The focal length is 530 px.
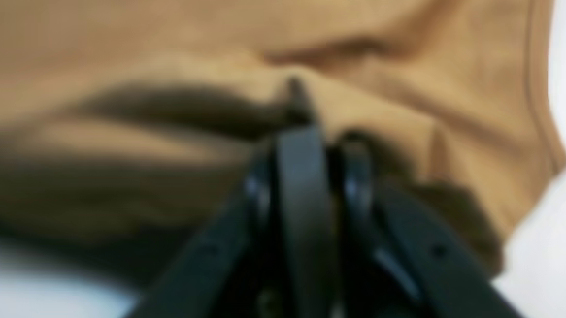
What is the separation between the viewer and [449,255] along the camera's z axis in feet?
0.254

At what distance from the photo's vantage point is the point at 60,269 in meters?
0.183

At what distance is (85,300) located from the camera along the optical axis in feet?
0.592

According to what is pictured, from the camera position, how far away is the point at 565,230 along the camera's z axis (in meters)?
0.195

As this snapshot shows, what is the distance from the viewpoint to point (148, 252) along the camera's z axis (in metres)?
0.181

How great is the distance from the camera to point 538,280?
189mm

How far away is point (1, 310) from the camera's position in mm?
179

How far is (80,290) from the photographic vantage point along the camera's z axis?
0.181 m
